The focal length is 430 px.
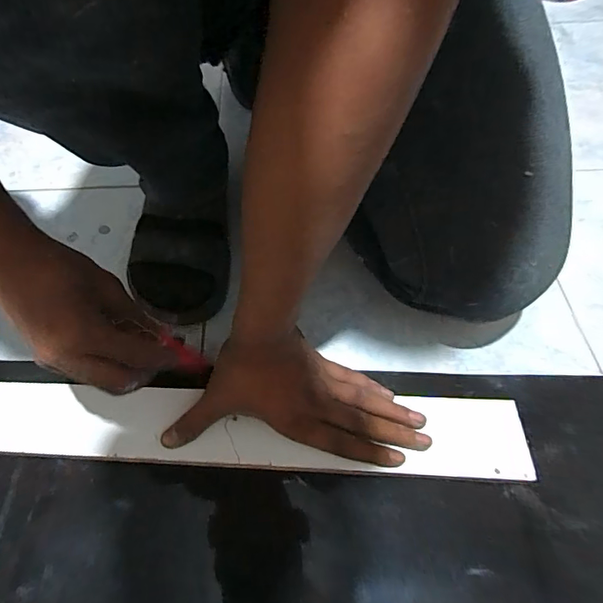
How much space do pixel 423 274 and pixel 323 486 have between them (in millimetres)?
206

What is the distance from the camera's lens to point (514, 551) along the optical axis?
0.385m

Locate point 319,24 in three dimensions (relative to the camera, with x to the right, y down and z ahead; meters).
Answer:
(0.006, -0.129, 0.200)

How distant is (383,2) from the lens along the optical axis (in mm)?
189

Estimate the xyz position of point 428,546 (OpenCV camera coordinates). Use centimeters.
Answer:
(9.8, 19.9, 37.6)

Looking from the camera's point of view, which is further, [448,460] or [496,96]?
[448,460]

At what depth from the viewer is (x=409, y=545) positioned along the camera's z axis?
37.5 cm

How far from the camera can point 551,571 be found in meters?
0.384

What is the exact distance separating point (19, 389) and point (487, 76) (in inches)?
19.63

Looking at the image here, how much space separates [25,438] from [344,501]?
0.299 metres

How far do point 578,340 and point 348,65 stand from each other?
416 millimetres

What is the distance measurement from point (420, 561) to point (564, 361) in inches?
9.70

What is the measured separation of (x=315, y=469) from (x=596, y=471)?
0.243 meters

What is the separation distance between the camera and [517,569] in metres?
0.380

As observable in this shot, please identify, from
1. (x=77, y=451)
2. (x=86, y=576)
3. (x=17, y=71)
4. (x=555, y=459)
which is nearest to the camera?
(x=17, y=71)

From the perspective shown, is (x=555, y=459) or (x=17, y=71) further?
(x=555, y=459)

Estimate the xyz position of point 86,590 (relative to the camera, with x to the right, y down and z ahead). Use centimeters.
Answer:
(-17.9, 23.8, 33.5)

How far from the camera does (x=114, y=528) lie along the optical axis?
357 mm

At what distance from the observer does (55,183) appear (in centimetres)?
57.7

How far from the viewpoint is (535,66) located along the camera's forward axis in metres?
0.360

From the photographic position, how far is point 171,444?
14.86 inches

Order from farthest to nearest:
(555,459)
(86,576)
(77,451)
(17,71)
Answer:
(555,459) > (77,451) > (86,576) > (17,71)

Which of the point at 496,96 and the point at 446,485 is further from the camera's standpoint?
the point at 446,485
